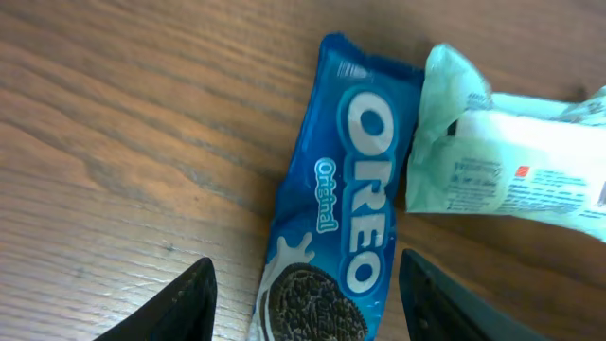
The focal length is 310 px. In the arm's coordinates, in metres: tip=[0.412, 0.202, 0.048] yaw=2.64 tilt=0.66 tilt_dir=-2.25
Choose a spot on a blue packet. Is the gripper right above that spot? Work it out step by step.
Blue packet: pixel (327, 273)
Where the gripper would land: (284, 266)
Offset right in the picture ≈ 0.013 m
Offset up in the picture ≈ 0.001 m
Picture right, in the arm's axes = (cos(yaw), sin(yaw)) = (cos(2.64), sin(2.64)) = (-0.877, 0.481)
Picture up, in the arm's axes = (-sin(yaw), cos(yaw)) = (-0.481, -0.877)
Move = offset right · picture right + offset up · picture up = 0.013 · (-0.877, 0.481) + 0.001 · (-0.481, -0.877) = (-0.012, 0.005) m
Goal = tip + move = (0.412, 0.202) + (-0.012, 0.005) = (0.400, 0.207) m
Distance to move = √((-0.012)² + 0.005²) = 0.013 m
Lined up (within 0.02 m)? 0.013 < 0.02, so yes
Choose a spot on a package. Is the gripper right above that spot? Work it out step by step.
Package: pixel (507, 156)
Where the gripper would land: (284, 266)
Offset right in the picture ≈ 0.092 m
Offset up in the picture ≈ 0.048 m
Picture right, in the arm's axes = (cos(yaw), sin(yaw)) = (cos(2.64), sin(2.64)) = (-0.877, 0.481)
Picture up, in the arm's axes = (-sin(yaw), cos(yaw)) = (-0.481, -0.877)
Move = offset right · picture right + offset up · picture up = 0.092 · (-0.877, 0.481) + 0.048 · (-0.481, -0.877) = (-0.104, 0.002) m
Goal = tip + move = (0.412, 0.202) + (-0.104, 0.002) = (0.308, 0.204) m
Distance to move = √((-0.104)² + 0.002²) = 0.104 m
Lined up (within 0.02 m)? 0.104 ≥ 0.02, so no
